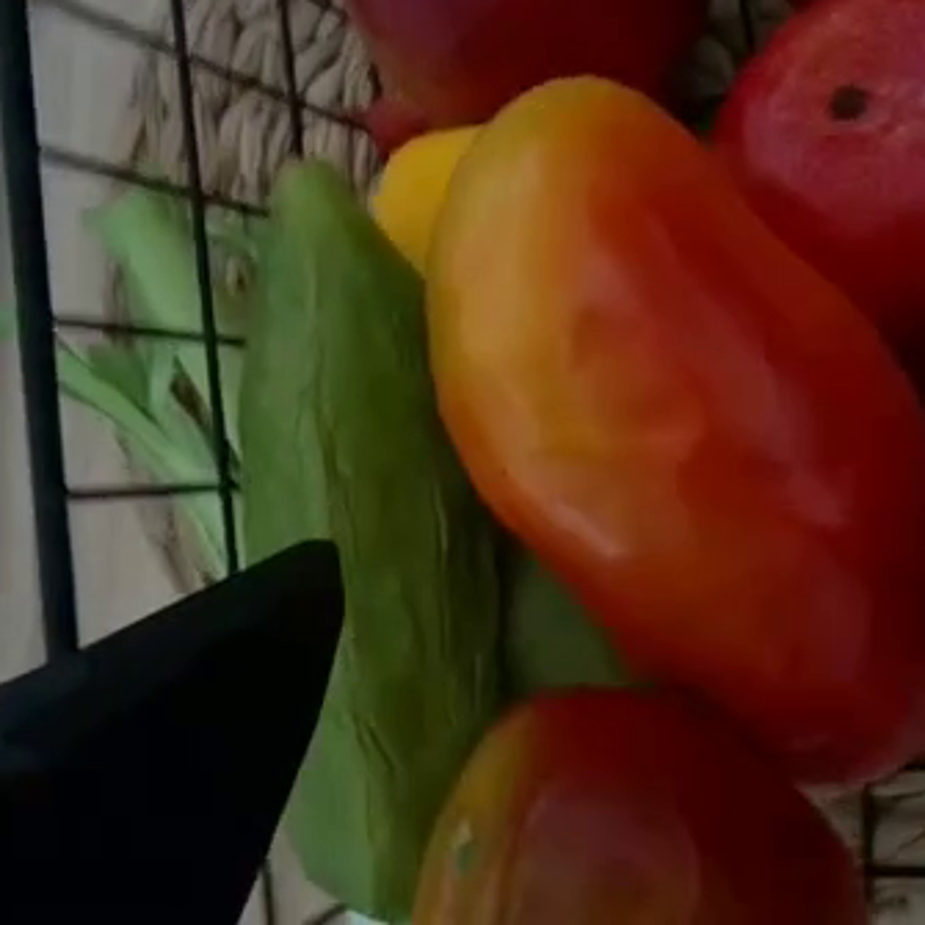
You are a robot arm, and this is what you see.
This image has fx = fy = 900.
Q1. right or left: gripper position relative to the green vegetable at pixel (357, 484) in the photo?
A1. right

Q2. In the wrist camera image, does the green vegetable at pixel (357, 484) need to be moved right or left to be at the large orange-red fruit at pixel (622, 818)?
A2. right

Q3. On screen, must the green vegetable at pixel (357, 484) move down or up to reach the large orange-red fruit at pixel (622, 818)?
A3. down

